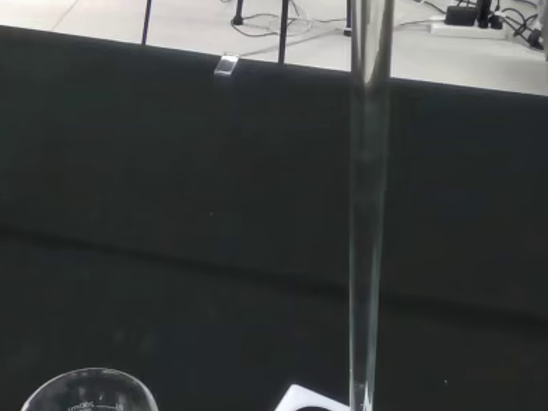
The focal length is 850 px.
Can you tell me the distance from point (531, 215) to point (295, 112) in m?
0.245

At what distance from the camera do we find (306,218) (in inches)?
27.70

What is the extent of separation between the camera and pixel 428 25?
280.0cm

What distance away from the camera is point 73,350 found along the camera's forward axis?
0.572 meters

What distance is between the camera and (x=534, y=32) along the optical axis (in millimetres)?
2745

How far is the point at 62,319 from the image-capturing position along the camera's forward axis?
0.594 meters

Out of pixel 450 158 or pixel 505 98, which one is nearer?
pixel 450 158

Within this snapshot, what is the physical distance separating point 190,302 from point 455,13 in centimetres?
239.5

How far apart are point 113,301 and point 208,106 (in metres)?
0.283

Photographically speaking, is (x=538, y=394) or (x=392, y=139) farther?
(x=392, y=139)

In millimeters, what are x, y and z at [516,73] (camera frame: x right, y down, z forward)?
(709, -385, 2573)

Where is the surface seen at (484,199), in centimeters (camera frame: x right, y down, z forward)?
(17.9, -0.5, 73.9)

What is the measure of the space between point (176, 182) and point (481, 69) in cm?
201.5

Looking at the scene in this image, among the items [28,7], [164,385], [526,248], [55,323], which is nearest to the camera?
[164,385]

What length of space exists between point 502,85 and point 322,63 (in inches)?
20.51

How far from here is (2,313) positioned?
59.6 cm

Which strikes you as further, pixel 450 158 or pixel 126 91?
pixel 126 91

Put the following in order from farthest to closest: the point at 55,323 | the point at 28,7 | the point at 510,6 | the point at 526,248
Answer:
the point at 510,6 → the point at 28,7 → the point at 526,248 → the point at 55,323

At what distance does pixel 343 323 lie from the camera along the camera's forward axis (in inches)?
23.89

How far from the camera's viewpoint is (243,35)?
2.629 m

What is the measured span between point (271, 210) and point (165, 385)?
20.6cm

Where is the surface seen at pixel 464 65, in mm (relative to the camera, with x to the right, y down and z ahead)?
(567, -417, 2606)

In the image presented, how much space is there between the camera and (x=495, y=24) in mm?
2817
